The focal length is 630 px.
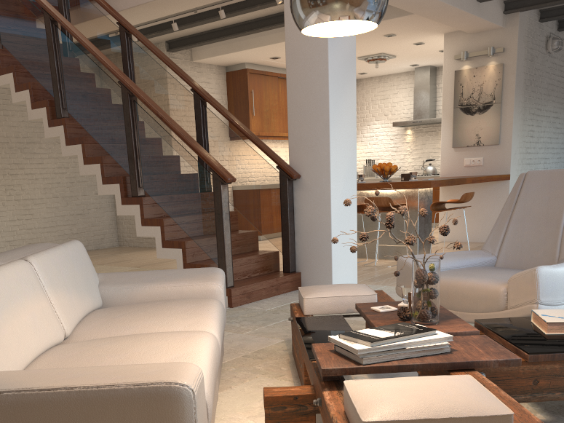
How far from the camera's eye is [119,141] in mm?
5990

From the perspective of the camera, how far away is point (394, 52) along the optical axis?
35.2 feet

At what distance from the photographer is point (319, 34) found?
2403 millimetres

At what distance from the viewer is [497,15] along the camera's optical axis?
8.79 metres

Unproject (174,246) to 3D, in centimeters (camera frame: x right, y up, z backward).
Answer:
(-94, -30, -560)

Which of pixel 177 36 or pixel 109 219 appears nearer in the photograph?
pixel 177 36

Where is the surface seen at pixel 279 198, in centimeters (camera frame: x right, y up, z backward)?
(-3, 11, -606)

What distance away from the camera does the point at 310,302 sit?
11.2 feet

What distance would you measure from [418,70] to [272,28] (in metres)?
4.28

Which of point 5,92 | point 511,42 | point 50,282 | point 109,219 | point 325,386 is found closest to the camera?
point 325,386

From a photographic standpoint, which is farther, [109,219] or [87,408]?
[109,219]

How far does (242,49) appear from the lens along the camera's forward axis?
9.91m

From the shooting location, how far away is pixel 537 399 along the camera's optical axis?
2435mm

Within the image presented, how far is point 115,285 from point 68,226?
7.24m

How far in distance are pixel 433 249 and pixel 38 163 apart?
6033mm

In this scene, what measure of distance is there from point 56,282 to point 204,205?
2.59 metres

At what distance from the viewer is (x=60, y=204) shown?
1026cm

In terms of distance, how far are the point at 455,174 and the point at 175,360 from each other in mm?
7911

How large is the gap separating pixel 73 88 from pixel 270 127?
17.6 feet

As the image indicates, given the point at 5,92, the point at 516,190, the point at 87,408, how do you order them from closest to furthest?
the point at 87,408 → the point at 516,190 → the point at 5,92

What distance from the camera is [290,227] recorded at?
5982 mm

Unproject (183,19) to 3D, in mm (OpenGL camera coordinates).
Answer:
(-1253, 2347, -8663)

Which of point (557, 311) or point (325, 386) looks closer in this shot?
point (325, 386)
